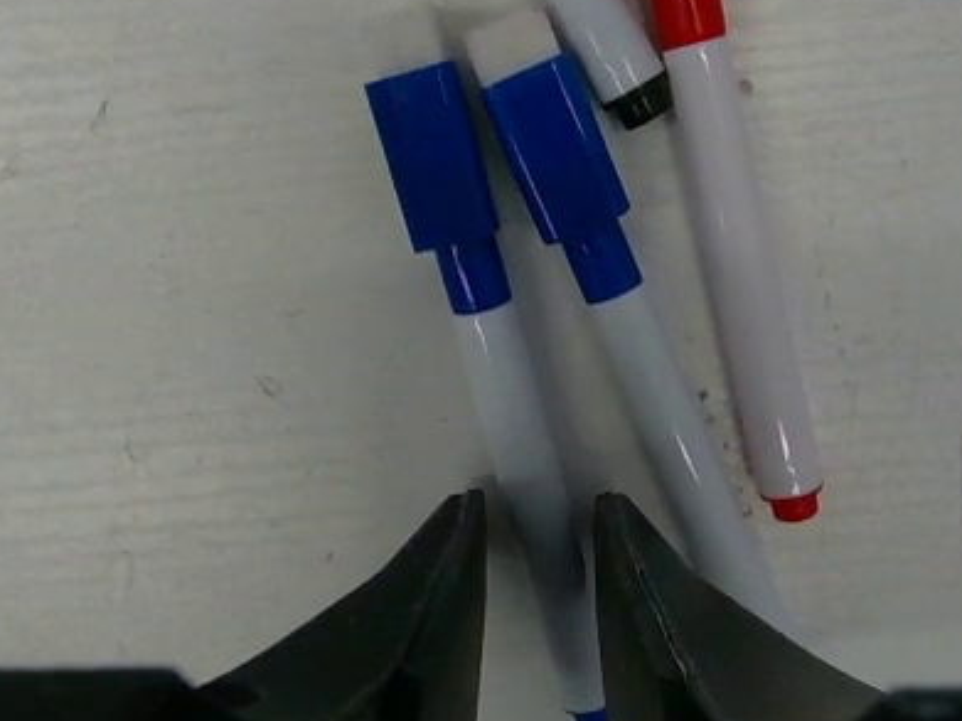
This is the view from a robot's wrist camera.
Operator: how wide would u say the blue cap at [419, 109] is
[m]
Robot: That'd be about 0.011 metres.
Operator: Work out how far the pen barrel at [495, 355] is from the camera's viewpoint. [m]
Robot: It's about 0.143 metres away.
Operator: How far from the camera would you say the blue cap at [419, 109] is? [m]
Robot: About 0.124 metres from the camera.
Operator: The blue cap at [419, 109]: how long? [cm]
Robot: around 3.3 centimetres
